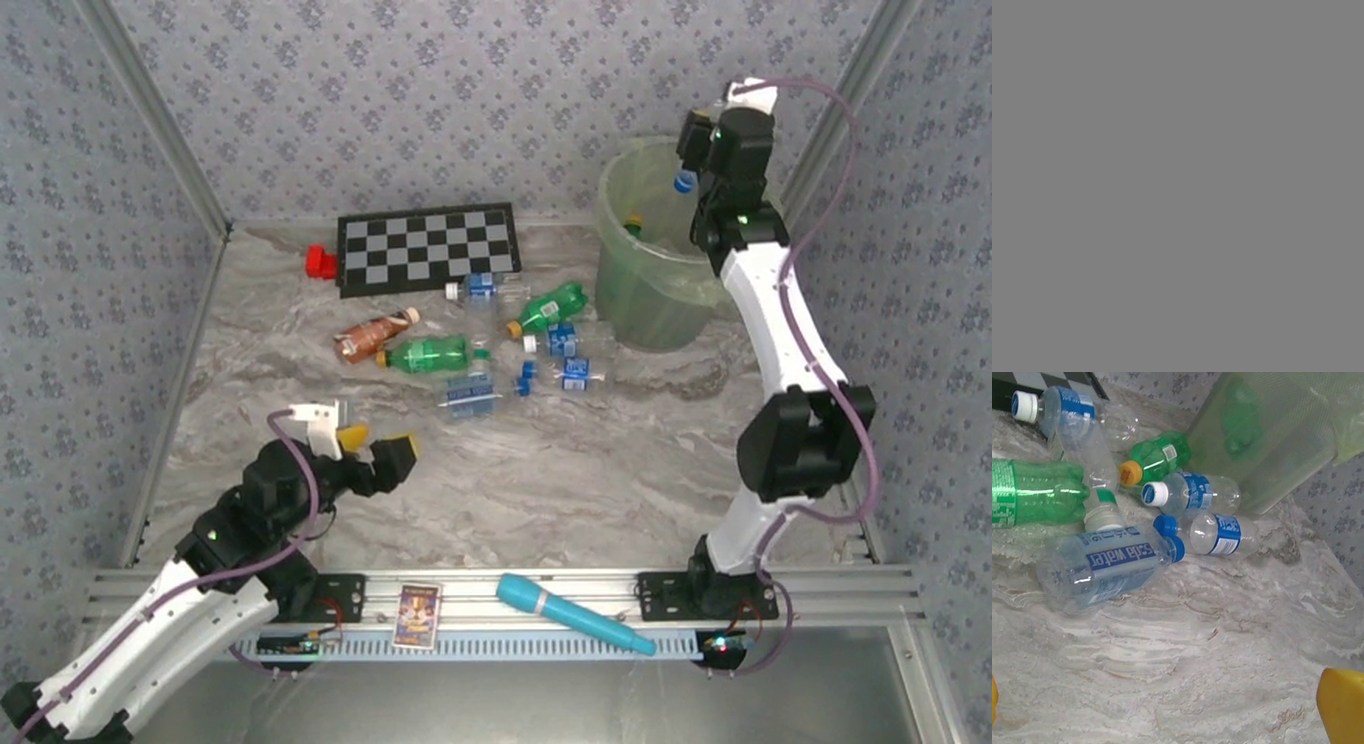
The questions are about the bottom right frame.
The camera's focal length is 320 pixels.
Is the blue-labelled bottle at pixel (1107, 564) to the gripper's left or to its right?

Horizontally, the blue-labelled bottle at pixel (1107, 564) is offset from the gripper to the left.

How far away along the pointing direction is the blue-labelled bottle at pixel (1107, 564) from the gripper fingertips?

The fingertips would draw even with the blue-labelled bottle at pixel (1107, 564) after a forward move of 179 mm.

